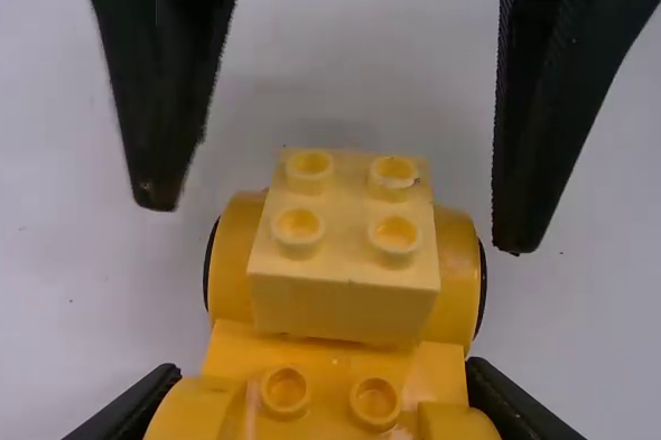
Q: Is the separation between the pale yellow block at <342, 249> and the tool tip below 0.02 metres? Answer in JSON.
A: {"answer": false}
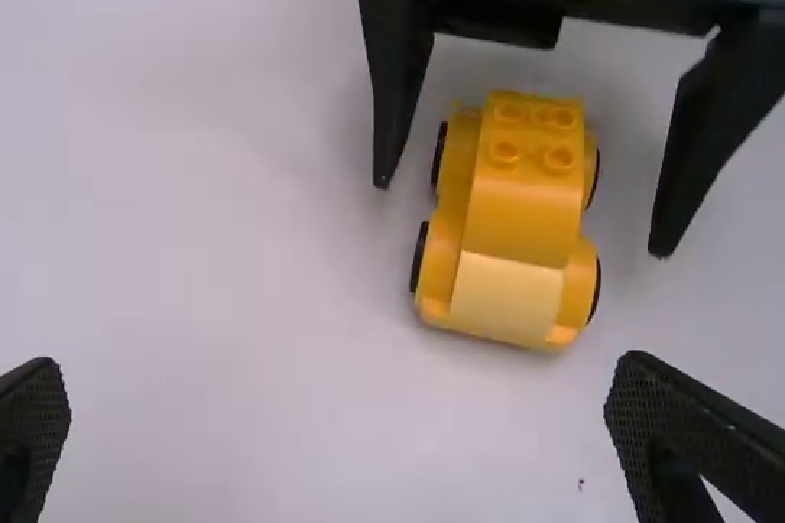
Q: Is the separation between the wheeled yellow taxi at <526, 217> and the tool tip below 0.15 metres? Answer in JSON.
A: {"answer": true}
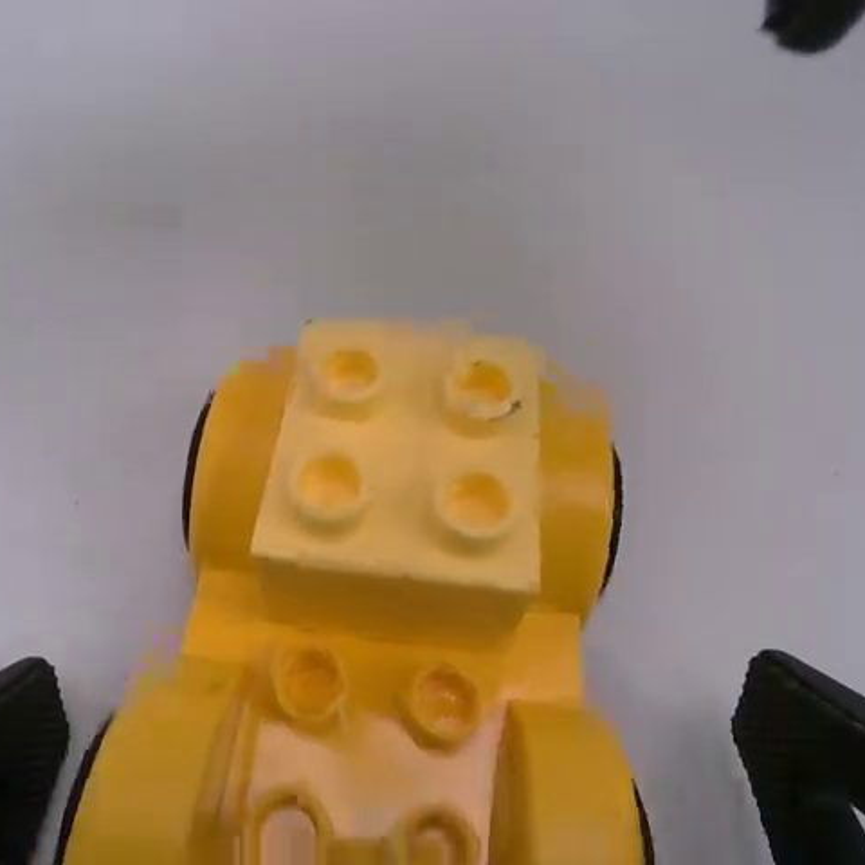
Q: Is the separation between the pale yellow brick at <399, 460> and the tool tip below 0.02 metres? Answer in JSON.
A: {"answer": false}
